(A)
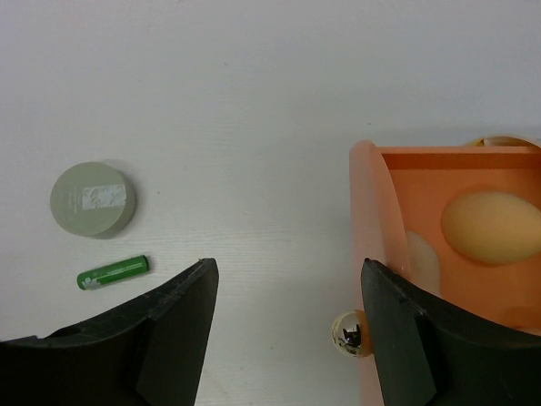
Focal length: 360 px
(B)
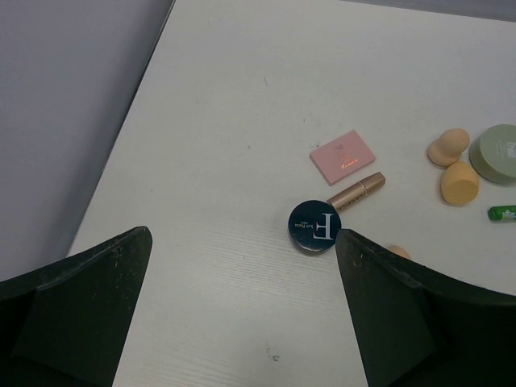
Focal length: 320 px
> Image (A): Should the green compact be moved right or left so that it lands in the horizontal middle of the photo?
right
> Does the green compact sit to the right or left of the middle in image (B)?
right
